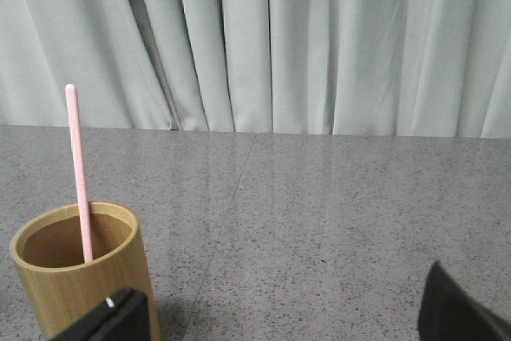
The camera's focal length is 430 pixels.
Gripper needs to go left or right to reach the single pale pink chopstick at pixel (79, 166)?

left

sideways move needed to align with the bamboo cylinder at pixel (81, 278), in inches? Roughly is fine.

5 to the left

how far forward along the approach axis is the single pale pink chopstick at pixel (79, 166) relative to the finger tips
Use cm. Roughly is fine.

21

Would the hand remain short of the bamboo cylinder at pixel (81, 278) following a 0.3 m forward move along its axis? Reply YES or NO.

NO

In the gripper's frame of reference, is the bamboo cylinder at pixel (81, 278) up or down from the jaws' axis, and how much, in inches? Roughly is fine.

3 down

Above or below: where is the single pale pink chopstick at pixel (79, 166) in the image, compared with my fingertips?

above

